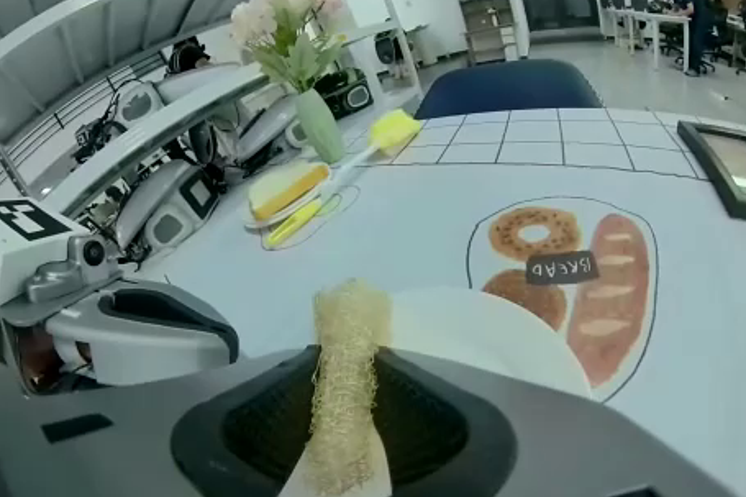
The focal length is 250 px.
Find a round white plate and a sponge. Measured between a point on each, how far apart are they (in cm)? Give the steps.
Round white plate: pixel (474, 328), depth ≈ 12.0 cm
Sponge: pixel (287, 182), depth ≈ 32.0 cm
Gap across the image ≈ 18.6 cm
Depth gap = 32.0 - 12.0 = 20.0 cm
Distance = √(gap across the image² + depth gap²) = √(18.6² + 20.0²) = 27.3 cm
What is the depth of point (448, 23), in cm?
338.2
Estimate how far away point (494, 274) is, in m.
0.147
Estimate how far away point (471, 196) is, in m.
0.214
